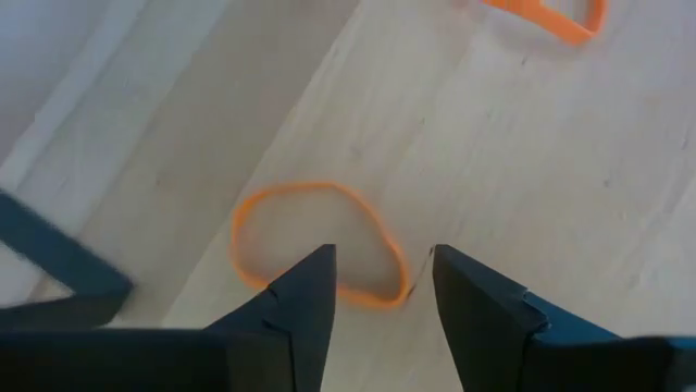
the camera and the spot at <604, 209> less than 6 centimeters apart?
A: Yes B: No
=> B
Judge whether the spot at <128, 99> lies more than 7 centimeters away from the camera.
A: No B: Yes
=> B
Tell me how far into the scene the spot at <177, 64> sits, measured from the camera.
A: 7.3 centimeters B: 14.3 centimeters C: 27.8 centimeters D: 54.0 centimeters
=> B
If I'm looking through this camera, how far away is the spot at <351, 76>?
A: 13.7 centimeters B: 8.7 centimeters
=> A
